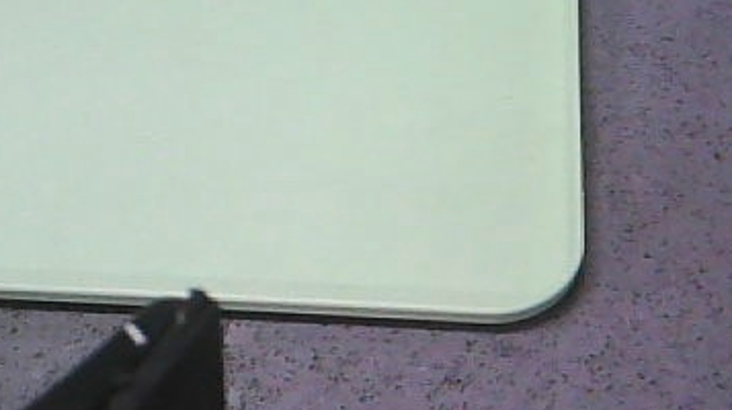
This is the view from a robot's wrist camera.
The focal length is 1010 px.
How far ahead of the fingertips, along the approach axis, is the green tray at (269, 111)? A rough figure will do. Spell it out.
Three hundred twenty millimetres
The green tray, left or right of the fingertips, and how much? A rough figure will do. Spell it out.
Left eighty-nine millimetres
